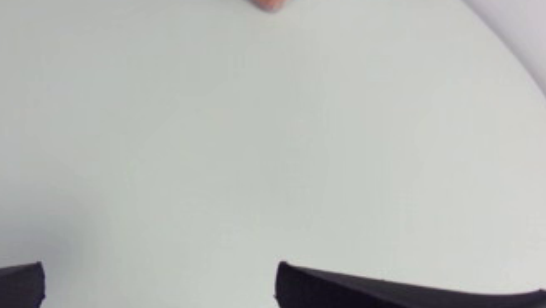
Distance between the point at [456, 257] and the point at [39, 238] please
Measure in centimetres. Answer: 35.1 centimeters
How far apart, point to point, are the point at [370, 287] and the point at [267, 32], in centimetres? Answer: 30.3 centimeters
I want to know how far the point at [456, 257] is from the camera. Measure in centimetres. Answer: 32.4 centimeters
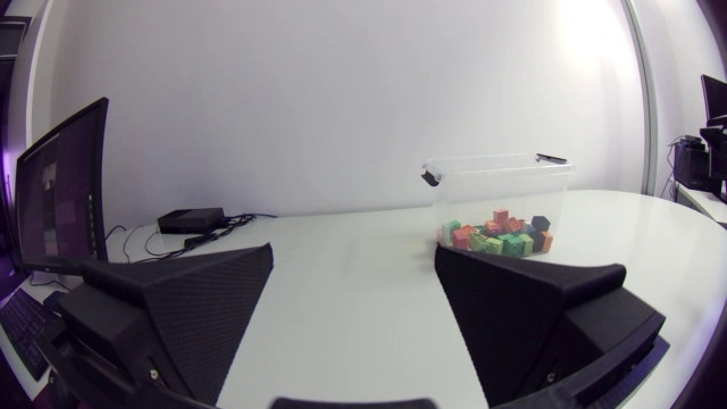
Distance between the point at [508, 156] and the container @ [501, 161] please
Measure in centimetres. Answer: 2.3 centimeters
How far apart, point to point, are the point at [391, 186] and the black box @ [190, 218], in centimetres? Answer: 65.2 centimeters
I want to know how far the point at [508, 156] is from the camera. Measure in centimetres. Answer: 51.0 centimeters
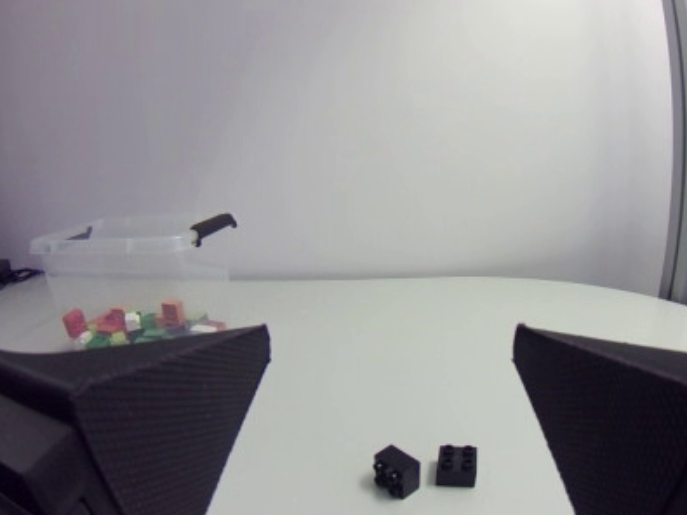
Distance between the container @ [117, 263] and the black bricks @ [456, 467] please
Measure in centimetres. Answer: 41.0 centimeters
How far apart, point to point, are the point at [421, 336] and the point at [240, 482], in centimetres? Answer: 32.9 centimeters
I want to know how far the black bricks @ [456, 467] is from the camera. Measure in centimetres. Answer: 26.9 centimeters
